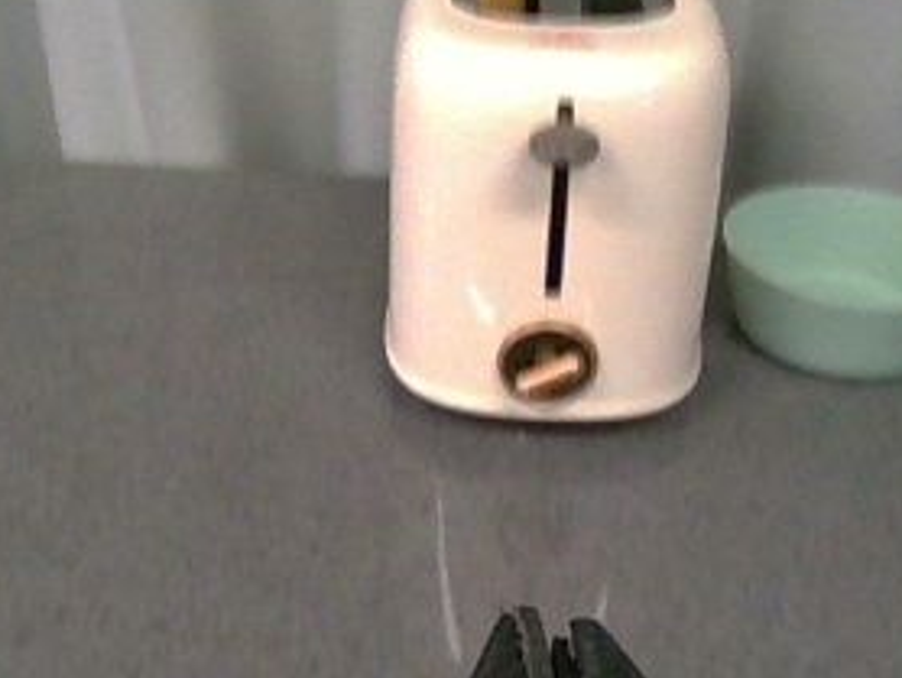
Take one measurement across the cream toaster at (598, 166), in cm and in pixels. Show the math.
Real size ≈ 12.2 cm
Endpoints: (395, 160), (719, 170)
Size in the image = √((719 - 395)² + (170 - 160)²) = 324 px
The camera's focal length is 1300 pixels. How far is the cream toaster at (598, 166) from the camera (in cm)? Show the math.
Depth = focal length · real size / size in the image = 1300 · 12.2 / 324 = 49.0 cm
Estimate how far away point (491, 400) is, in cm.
52.4
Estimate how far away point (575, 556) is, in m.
0.481
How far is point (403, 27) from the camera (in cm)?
50.2
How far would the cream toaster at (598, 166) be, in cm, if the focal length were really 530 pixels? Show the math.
Depth = focal length · real size / size in the image = 530 · 12.2 / 324 = 20.0 cm
